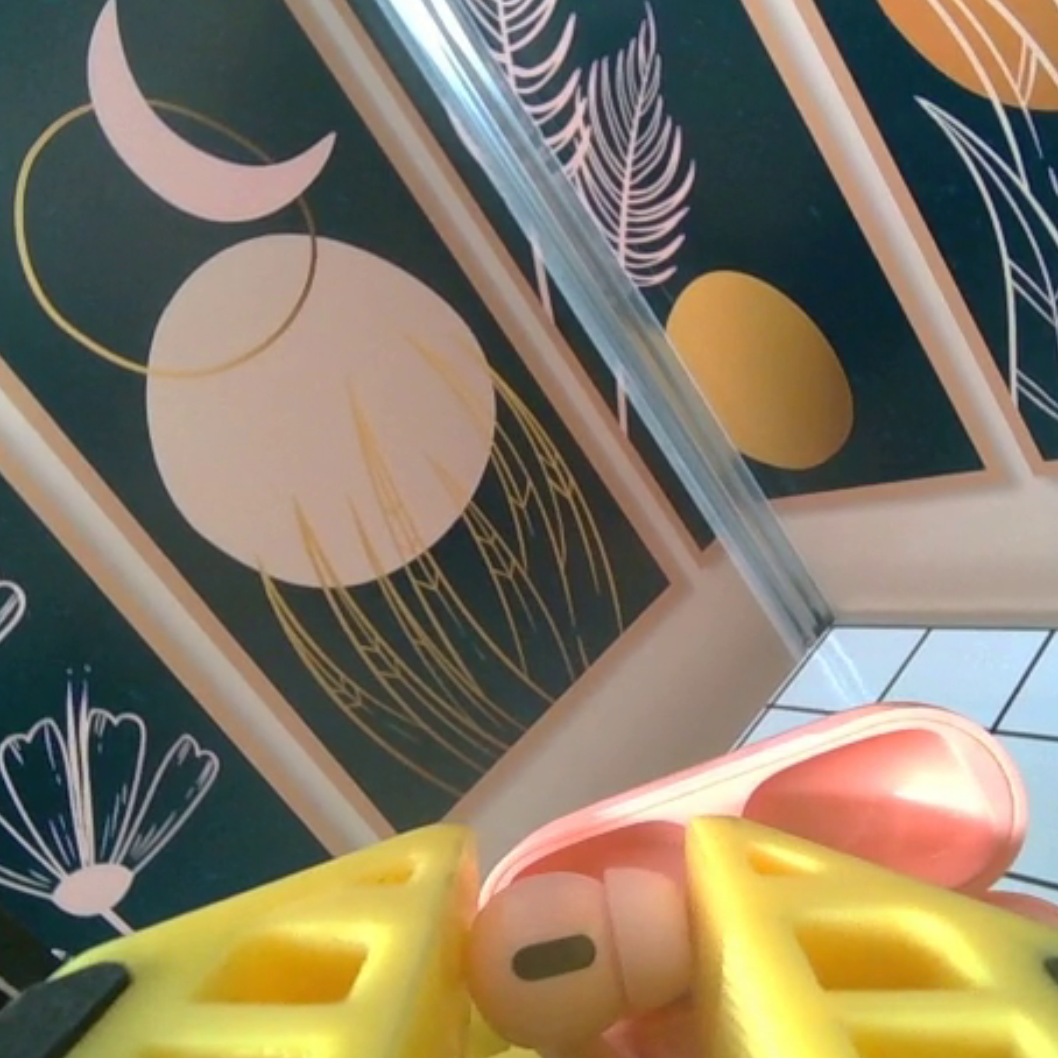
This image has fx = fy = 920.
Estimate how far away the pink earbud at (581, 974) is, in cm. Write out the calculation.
Actual span ≈ 2.0 cm
Endpoints: (469, 974), (688, 974)
Span in pixels = 688 - 469 = 219 px
Distance = focal length × actual span / span in pixels = 920 × 2.0 / 219 = 8.4 cm
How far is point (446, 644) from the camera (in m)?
0.69
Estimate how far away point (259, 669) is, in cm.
62.1
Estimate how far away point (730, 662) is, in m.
0.83
